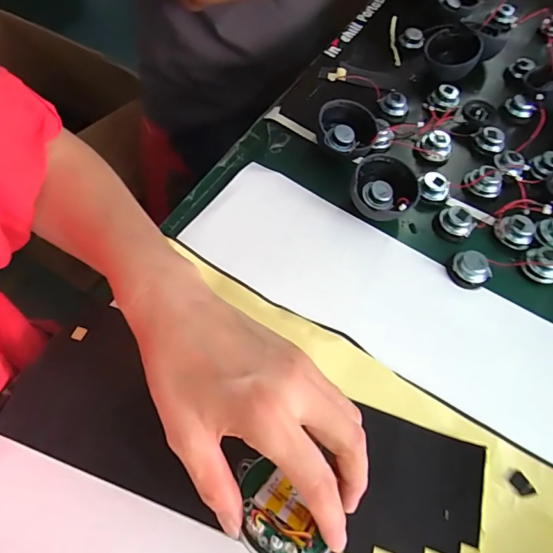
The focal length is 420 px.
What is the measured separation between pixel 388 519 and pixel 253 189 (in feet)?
0.948

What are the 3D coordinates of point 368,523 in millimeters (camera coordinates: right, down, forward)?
(59, 158, 268)

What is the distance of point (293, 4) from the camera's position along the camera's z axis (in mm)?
602

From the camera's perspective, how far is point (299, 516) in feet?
0.732

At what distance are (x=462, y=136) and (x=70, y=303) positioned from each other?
16.99 inches

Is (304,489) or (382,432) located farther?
(382,432)

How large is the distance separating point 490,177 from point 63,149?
0.382m

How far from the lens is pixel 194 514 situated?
0.864 feet

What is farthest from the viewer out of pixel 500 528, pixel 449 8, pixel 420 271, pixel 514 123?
pixel 449 8

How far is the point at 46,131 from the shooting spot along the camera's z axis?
0.996 feet

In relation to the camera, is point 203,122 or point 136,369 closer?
point 136,369

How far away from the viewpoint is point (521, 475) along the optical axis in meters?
0.290

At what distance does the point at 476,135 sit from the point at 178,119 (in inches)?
17.21

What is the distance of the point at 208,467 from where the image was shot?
0.702 feet

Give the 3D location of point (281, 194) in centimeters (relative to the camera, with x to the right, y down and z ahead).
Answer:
(0.5, -7.8, 40.0)

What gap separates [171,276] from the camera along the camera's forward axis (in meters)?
0.235

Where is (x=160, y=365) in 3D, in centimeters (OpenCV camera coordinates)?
(-5.8, 4.5, 21.1)

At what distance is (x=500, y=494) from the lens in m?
0.282

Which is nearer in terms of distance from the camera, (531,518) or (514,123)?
(531,518)

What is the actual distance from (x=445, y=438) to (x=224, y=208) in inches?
10.27

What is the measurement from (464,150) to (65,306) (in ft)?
1.415

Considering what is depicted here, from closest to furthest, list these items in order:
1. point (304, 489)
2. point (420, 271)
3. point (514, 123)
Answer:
point (304, 489), point (420, 271), point (514, 123)

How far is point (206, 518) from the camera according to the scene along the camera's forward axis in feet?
0.862
